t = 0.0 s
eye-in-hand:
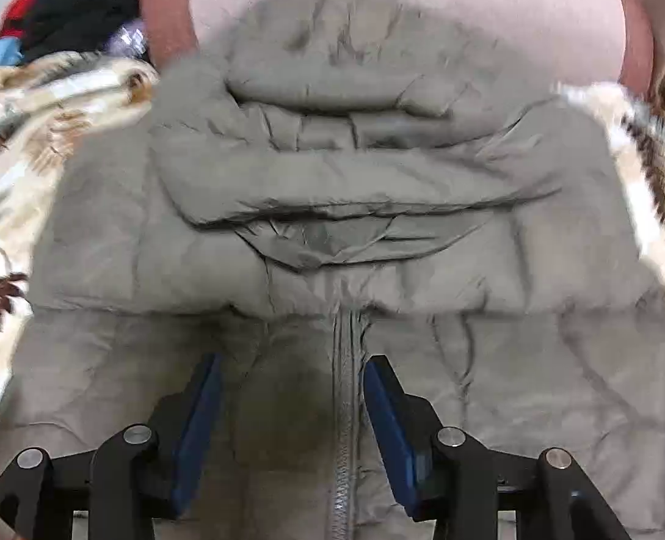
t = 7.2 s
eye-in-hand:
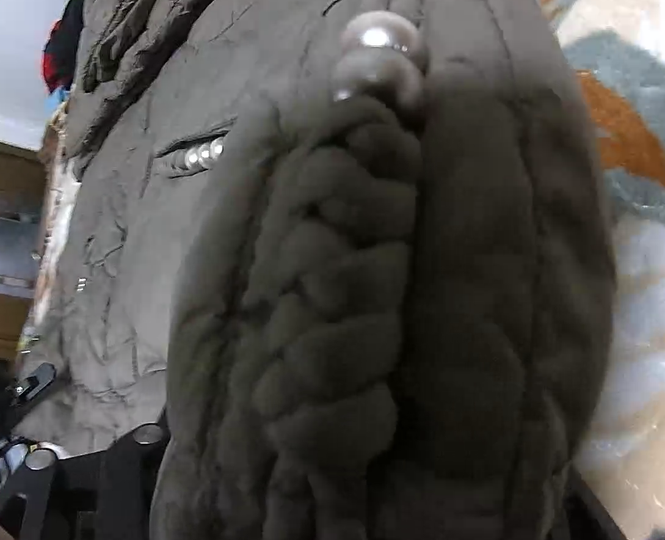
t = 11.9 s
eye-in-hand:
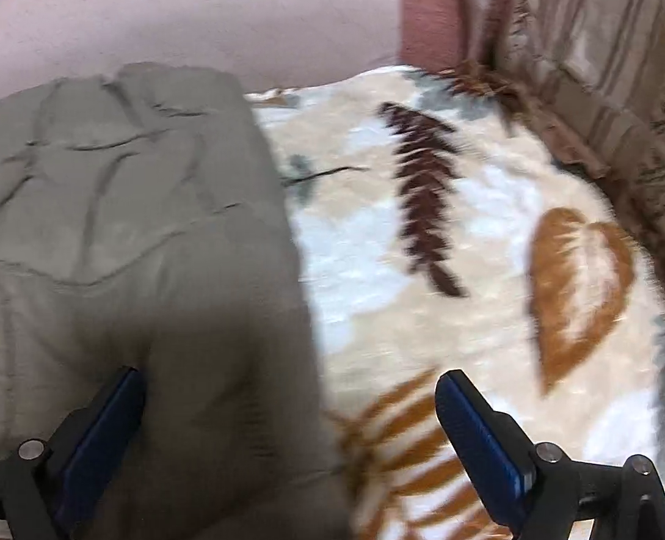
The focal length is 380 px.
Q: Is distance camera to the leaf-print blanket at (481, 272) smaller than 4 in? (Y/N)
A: N.
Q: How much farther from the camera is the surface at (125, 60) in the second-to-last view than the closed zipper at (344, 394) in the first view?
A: 3.3 in.
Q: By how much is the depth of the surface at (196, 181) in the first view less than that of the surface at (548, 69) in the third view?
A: 5.5 in.
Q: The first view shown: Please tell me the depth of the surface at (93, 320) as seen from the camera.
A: About 8.3 in.
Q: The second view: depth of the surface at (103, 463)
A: About 2.6 in.
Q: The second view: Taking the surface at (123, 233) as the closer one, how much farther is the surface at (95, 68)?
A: About 1.5 in.
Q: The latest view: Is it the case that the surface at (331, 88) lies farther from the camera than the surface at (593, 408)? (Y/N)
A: Y.
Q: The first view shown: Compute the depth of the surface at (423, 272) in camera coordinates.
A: About 7.9 in.
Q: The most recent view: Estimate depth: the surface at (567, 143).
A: About 12.0 in.
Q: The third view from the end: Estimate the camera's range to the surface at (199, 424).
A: About 3.3 in.
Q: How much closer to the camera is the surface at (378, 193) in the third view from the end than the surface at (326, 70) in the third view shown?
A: 7.8 in.
